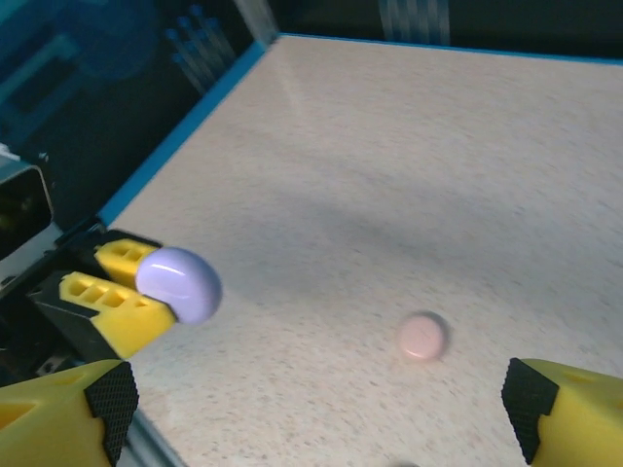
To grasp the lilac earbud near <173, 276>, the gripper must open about 3.1 cm.
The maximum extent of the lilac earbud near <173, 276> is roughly 4.7 cm.
